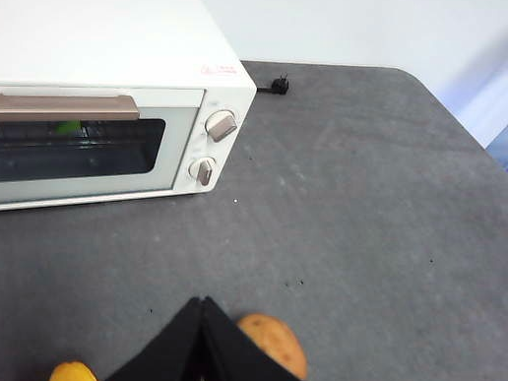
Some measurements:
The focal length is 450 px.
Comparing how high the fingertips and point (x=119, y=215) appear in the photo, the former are lower.
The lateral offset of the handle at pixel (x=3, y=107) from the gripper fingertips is 16.8 cm to the left.
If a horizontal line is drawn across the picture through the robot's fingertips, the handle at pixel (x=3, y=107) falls above it.
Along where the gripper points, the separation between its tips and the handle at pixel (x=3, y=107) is 28.6 cm.
